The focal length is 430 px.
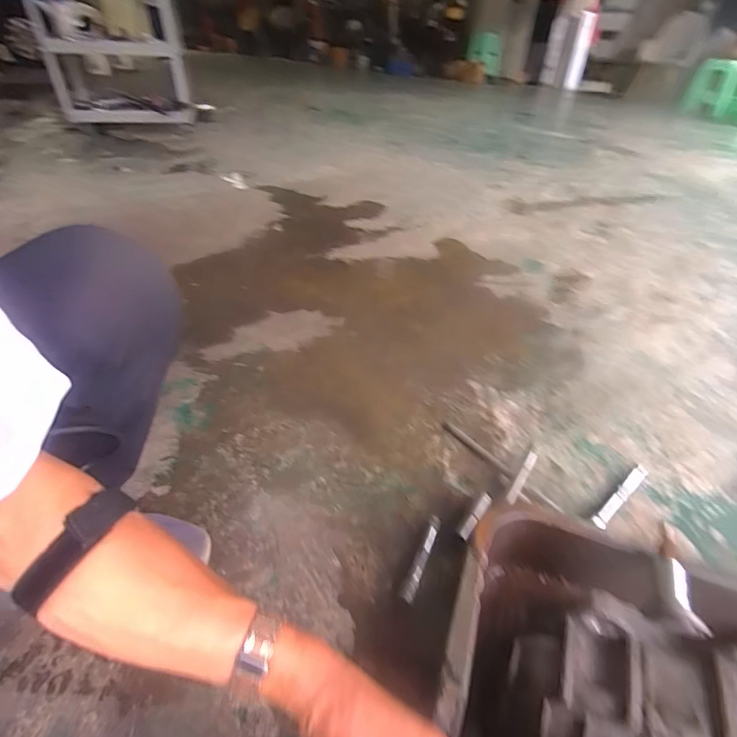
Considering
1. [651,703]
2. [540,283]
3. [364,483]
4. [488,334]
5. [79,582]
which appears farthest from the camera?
[540,283]

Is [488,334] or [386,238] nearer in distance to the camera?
[488,334]

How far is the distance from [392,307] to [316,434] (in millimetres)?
437

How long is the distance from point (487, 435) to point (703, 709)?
45.1cm

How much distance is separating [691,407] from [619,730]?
0.677 meters

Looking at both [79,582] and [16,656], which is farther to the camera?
[16,656]

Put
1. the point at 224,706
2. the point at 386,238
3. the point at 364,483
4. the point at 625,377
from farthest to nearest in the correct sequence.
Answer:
1. the point at 386,238
2. the point at 625,377
3. the point at 364,483
4. the point at 224,706

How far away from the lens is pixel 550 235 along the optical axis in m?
1.446

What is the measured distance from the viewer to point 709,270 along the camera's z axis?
125.4cm

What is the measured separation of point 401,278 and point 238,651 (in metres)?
1.032

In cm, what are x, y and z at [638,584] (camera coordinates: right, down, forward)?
(29.8, 23.7, 48.3)

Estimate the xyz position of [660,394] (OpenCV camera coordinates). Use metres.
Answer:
(0.555, 0.046, 0.822)

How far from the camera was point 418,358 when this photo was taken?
891mm

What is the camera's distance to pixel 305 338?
37.47 inches

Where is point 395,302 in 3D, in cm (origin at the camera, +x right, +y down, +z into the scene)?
(6.6, -16.8, 106.7)

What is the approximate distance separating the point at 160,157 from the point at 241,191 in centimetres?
82.7

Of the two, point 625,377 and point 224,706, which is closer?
point 224,706

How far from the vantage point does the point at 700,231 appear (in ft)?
4.972

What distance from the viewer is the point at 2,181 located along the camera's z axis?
176.6 centimetres

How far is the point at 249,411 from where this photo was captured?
2.484ft

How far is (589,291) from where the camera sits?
3.775 feet

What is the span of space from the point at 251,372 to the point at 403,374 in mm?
300

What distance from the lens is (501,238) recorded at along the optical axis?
1446 millimetres
